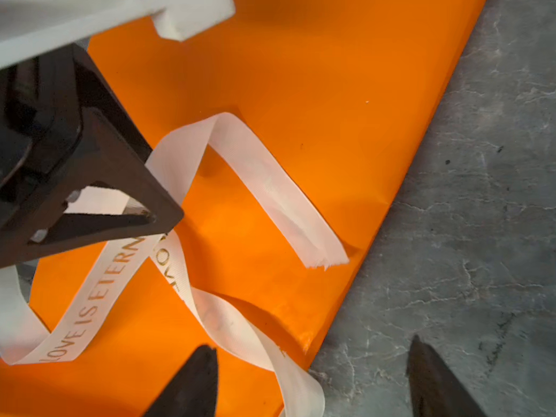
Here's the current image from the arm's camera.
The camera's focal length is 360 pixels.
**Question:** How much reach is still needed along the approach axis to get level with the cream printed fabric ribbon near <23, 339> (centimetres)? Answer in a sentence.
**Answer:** In the pointing direction, the distance still to close between the jaws and the cream printed fabric ribbon near <23, 339> is 10 centimetres.

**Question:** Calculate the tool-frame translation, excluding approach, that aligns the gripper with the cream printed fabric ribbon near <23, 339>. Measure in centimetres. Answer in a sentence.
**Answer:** To line the gripper up with the cream printed fabric ribbon near <23, 339> in its own frame, it should move 18 centimetres left and 11 centimetres down.

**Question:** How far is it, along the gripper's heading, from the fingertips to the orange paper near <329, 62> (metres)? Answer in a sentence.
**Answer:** The along-axis distance from the fingertips to the orange paper near <329, 62> works out to 0.17 metres.

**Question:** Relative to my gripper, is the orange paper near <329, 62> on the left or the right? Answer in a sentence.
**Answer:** The orange paper near <329, 62> lies to the gripper's right.

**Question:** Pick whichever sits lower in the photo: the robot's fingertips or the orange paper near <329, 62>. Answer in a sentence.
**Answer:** In the photo, the robot's fingertips appear lower than the orange paper near <329, 62>.

